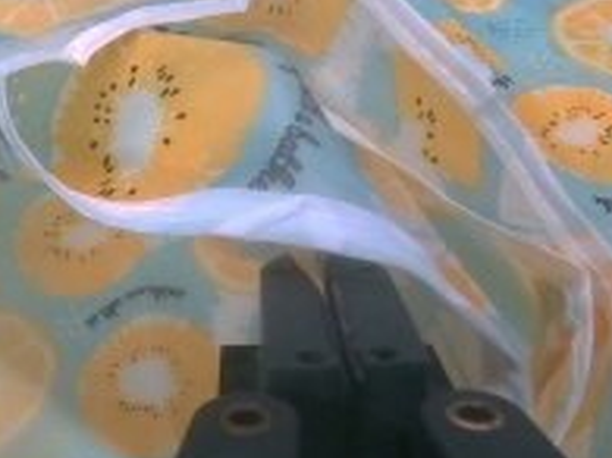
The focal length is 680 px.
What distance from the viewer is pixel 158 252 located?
15.4cm

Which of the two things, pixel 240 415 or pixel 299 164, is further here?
pixel 299 164

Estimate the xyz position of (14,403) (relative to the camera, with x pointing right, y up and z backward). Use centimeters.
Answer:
(-7.0, -4.2, -15.7)

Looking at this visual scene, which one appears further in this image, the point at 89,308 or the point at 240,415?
the point at 89,308

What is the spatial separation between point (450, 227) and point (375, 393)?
9.9cm

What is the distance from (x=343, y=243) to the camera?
0.409 ft

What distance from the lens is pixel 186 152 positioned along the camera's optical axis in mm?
154

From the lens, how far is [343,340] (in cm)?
8.8

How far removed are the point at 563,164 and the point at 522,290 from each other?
7.4cm

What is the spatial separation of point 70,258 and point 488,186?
0.350ft

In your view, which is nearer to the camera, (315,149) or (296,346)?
(296,346)

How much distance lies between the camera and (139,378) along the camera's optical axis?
0.500ft

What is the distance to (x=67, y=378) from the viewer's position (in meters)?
0.16

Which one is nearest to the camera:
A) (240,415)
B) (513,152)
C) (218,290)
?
(240,415)

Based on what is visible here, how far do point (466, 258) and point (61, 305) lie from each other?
0.326 ft

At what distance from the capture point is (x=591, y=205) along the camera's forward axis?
21.9 centimetres

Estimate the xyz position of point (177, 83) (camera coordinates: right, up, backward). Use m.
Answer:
(-0.030, 0.034, -0.160)

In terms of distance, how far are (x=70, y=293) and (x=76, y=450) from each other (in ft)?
0.12

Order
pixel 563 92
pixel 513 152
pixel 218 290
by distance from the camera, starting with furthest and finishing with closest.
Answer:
pixel 563 92 > pixel 513 152 > pixel 218 290

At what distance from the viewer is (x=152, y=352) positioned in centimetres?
15.2

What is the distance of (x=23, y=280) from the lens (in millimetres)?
161

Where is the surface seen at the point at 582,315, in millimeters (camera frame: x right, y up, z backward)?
(66, -21, -167)

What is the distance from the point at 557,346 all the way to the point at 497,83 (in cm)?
11.7
